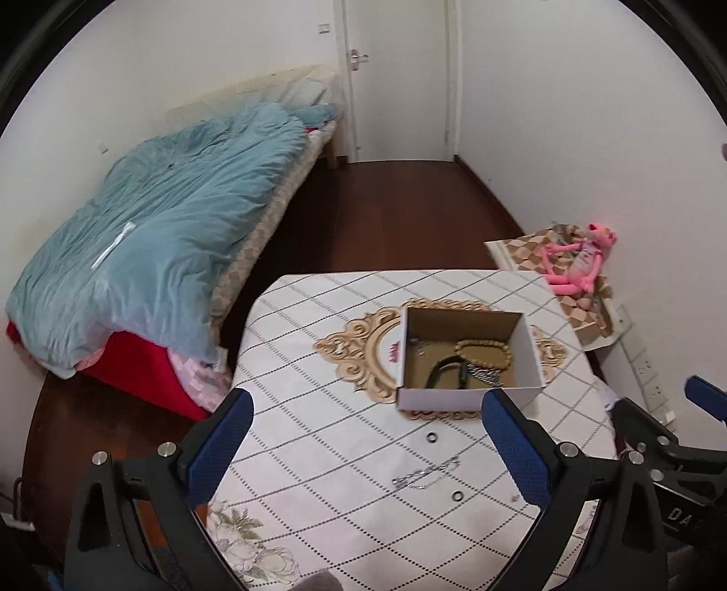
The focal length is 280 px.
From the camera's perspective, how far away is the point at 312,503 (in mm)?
261

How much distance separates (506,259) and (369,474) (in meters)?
0.833

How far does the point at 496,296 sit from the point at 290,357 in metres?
0.367

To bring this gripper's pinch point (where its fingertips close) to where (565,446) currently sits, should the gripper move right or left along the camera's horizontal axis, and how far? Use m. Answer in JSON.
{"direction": "right", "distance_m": 0.061}

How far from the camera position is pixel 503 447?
84 mm

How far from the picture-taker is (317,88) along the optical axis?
155.1 cm

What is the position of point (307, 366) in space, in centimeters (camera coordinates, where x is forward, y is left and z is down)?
(39.2, 8.4, 8.4)

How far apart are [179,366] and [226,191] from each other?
0.435m

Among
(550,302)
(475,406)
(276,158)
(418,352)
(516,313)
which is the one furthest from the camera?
(276,158)

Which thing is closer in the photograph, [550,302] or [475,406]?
[475,406]

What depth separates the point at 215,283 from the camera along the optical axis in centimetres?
52.0

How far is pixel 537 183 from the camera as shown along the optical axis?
3.347 feet

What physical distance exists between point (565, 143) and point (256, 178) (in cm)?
112.5

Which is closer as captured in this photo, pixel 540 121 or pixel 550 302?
pixel 550 302

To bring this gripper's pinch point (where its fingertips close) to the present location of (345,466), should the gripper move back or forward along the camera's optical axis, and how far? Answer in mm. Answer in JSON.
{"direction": "forward", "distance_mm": 164}

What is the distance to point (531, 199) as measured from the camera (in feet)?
3.612

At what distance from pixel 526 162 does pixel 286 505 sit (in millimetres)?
1530

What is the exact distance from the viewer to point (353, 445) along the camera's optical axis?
311 millimetres

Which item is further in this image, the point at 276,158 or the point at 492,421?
the point at 276,158

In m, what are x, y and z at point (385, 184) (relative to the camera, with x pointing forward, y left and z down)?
(1.835, -0.140, -0.877)

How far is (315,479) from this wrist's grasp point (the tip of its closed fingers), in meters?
0.234

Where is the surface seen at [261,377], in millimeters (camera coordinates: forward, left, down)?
(382, 154, 101)

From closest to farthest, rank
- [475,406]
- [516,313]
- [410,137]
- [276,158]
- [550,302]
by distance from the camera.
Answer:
[475,406] → [516,313] → [550,302] → [276,158] → [410,137]

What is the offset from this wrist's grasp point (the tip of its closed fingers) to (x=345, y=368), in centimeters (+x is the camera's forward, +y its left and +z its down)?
(25.8, 2.8, 4.9)

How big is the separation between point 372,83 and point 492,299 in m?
2.119

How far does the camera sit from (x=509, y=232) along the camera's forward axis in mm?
1381

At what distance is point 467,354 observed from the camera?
38.4cm
